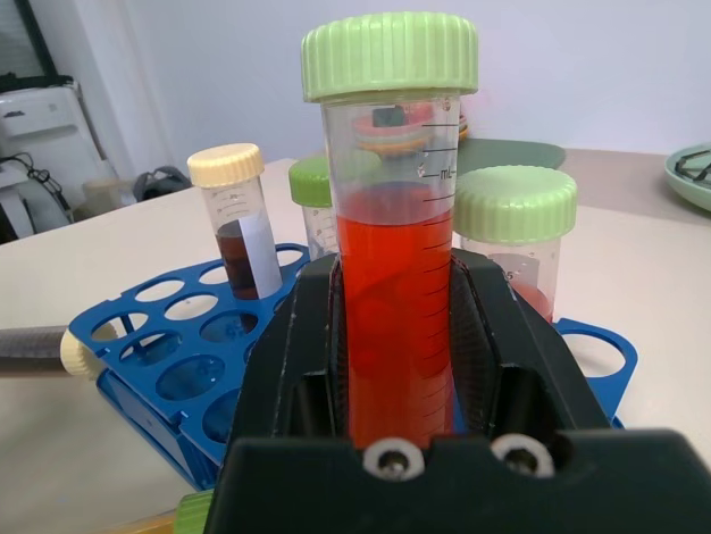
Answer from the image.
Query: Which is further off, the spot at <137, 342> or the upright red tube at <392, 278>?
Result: The spot at <137, 342>
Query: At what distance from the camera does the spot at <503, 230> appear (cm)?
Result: 10.6 centimeters
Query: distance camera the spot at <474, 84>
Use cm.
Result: 8.1 centimeters
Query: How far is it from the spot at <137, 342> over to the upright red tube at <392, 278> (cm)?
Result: 16.3 centimeters
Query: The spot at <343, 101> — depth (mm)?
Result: 78 millimeters
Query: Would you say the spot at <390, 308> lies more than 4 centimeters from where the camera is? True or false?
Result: True
